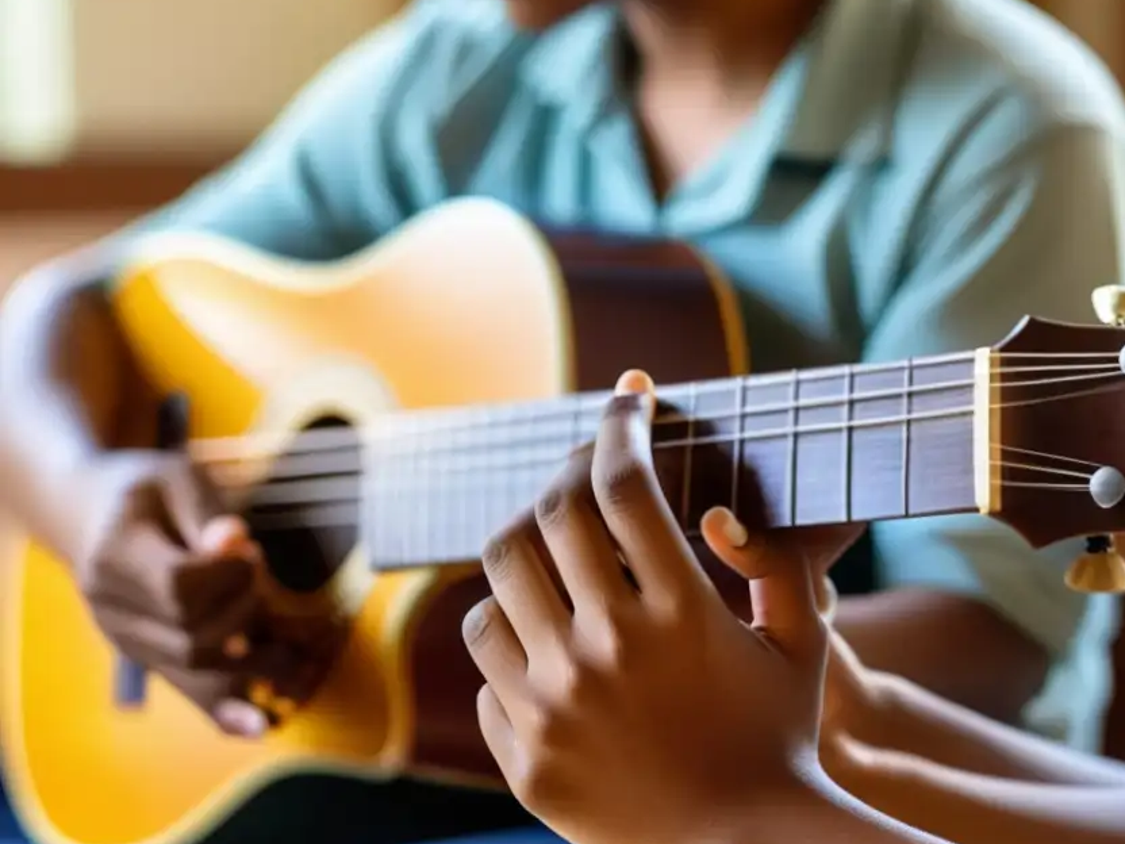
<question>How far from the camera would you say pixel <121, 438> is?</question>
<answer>Approx. 1270 mm.</answer>
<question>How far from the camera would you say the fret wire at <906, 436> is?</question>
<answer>Approx. 849 mm.</answer>
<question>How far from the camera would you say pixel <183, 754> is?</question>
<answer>Approx. 1172 mm.</answer>
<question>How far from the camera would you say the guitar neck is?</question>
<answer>Approx. 902 mm.</answer>
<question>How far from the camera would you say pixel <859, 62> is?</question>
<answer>Approx. 1111 mm.</answer>
